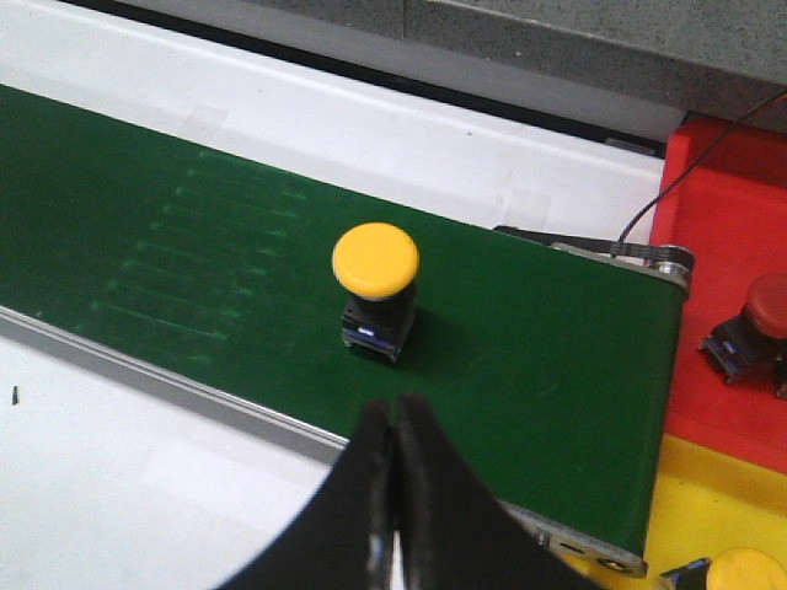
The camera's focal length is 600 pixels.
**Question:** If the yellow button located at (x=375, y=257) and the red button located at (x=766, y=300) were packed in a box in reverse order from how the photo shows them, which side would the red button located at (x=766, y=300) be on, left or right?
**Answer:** left

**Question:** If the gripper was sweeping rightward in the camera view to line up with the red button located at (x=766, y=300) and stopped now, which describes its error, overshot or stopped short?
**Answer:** stopped short

